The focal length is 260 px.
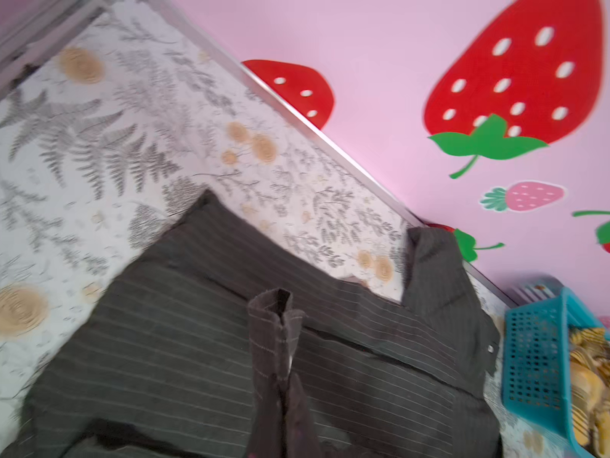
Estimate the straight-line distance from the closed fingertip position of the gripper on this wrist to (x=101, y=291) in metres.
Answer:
0.231

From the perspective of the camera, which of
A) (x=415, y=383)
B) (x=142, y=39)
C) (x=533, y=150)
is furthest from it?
(x=415, y=383)

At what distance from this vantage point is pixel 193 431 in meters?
0.239

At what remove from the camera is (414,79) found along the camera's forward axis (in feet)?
1.136

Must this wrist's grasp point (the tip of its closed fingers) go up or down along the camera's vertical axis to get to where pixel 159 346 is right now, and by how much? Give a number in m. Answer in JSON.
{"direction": "down", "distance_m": 0.055}

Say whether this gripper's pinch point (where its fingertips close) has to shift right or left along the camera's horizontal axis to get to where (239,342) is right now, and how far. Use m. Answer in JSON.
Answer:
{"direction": "left", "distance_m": 0.067}

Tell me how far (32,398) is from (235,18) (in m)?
0.441

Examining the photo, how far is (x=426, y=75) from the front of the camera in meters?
0.339

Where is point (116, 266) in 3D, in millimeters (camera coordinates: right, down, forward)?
(-188, 35, 238)

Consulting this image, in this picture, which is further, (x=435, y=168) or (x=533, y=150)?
(x=435, y=168)

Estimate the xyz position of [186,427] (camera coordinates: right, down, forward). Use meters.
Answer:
(-0.118, 0.184, 0.237)

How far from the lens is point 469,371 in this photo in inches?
19.02

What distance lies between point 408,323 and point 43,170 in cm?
50.5

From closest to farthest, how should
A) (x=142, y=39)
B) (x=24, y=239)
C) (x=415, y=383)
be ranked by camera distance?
(x=24, y=239)
(x=142, y=39)
(x=415, y=383)

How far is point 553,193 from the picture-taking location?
41.3 centimetres

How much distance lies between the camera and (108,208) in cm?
24.6

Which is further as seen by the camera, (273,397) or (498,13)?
(498,13)

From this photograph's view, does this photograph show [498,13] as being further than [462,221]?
No

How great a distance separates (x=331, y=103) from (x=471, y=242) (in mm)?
395

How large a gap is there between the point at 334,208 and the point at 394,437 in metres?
0.323

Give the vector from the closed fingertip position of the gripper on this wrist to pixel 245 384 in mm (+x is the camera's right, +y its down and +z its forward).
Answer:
(-59, 109, 185)

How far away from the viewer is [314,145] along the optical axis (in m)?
0.415

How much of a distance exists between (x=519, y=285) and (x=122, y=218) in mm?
772

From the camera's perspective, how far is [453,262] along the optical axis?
19.54 inches

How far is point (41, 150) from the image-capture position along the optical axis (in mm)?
227

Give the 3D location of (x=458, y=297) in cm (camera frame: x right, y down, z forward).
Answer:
(27.3, 11.6, 48.0)

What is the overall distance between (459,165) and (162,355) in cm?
47.1
